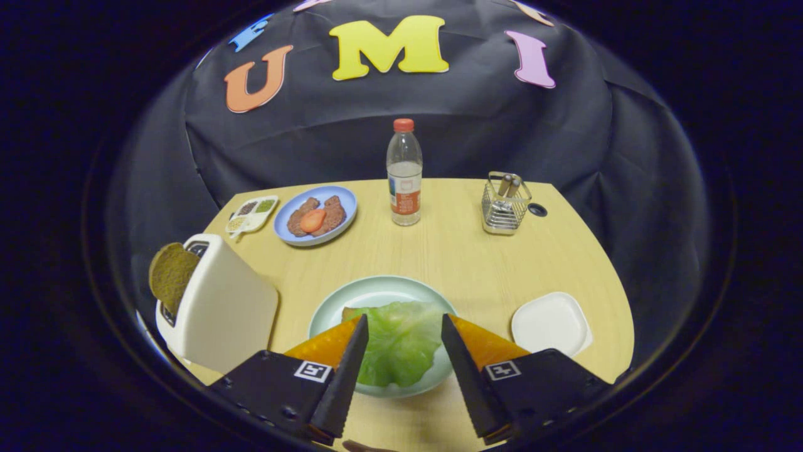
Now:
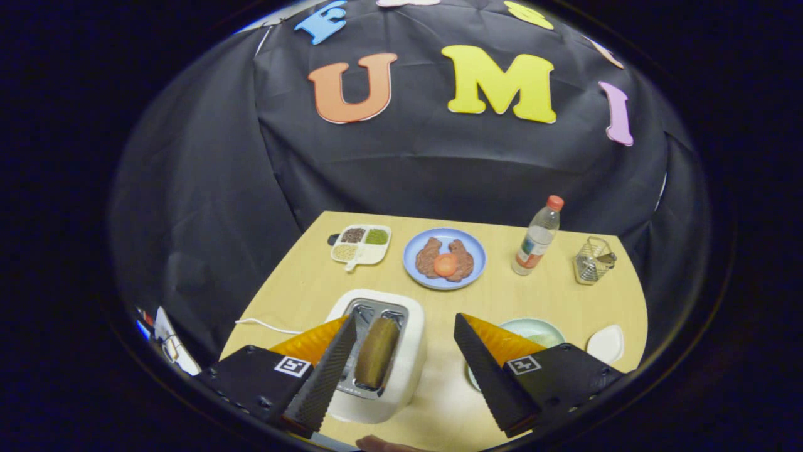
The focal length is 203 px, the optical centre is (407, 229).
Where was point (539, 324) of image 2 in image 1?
[411, 285]
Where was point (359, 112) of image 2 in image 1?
[258, 98]
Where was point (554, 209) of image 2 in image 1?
[404, 134]
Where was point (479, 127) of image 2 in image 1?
[365, 88]
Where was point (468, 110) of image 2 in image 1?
[352, 75]
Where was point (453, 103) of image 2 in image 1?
[337, 73]
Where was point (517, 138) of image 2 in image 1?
[406, 91]
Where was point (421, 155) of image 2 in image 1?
[310, 125]
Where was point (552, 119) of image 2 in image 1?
[444, 68]
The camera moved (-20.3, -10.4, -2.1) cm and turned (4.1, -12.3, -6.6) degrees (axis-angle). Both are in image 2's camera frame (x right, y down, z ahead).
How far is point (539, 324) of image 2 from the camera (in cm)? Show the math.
Match in image 1: (411, 285)
Lens distortion: too large to triangulate
Depth ≈ 29.0 cm
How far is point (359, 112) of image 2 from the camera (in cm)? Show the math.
Match in image 1: (258, 98)
Lens distortion: too large to triangulate
Depth ≈ 54.3 cm
